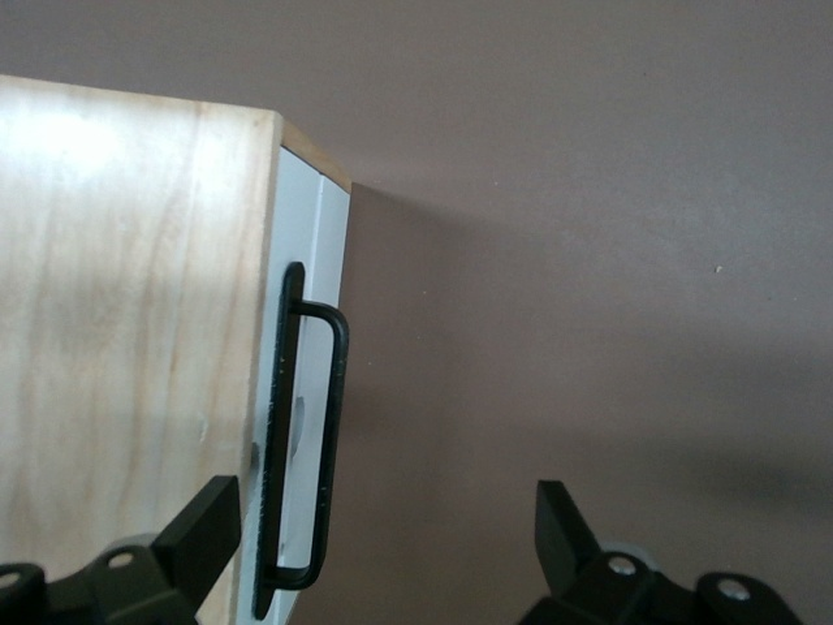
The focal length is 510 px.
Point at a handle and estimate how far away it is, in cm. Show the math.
Location: (273, 578)
Opposite edges: (286, 589), (316, 303)
Size in pixels = √((316 − 286)² + (589 − 303)²) = 288 px
Actual size ≈ 15.7 cm
Depth = focal length × actual size ÷ size in pixels = 510 × 15.7 ÷ 288 = 27.8 cm
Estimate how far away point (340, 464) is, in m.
0.446
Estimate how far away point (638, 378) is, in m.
0.431
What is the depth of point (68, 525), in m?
0.230
